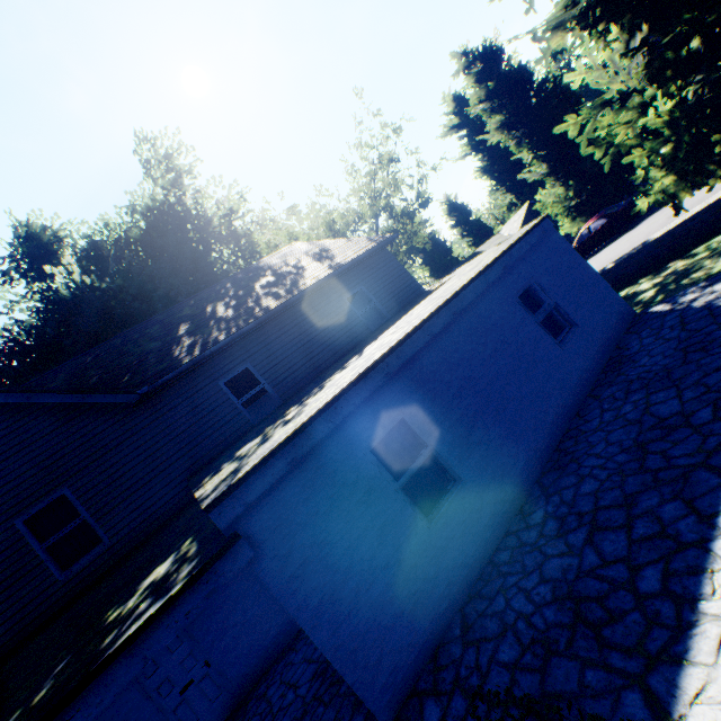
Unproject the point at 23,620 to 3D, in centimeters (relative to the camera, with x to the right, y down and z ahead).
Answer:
(-668, 514, 714)

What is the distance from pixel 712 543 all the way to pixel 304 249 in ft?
53.8

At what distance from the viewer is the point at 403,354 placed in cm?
638

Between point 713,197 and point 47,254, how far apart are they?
32.2 metres

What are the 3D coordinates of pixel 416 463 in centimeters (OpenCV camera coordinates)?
(89, 164, 573)

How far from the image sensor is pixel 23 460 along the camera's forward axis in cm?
805

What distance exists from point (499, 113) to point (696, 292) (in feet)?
75.8

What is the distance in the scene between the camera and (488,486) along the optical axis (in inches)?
237

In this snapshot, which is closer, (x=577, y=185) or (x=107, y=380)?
(x=107, y=380)

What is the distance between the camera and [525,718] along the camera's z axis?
3.31m

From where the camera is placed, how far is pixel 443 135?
5084 cm

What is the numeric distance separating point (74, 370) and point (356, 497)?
12250 millimetres

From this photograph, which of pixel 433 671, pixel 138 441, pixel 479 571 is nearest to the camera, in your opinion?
pixel 433 671

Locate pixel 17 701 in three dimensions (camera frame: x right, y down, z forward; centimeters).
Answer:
(-400, 397, 420)

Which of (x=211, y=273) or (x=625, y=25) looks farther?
(x=211, y=273)

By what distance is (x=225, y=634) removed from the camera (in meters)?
8.09

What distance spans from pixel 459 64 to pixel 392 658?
32257 mm

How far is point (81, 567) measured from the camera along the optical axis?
7715 mm

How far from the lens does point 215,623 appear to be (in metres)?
8.11

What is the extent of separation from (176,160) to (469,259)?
30563 mm

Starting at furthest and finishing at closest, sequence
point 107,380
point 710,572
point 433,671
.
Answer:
point 107,380 > point 433,671 > point 710,572

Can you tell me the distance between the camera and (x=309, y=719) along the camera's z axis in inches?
220

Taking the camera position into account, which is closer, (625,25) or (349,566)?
(349,566)
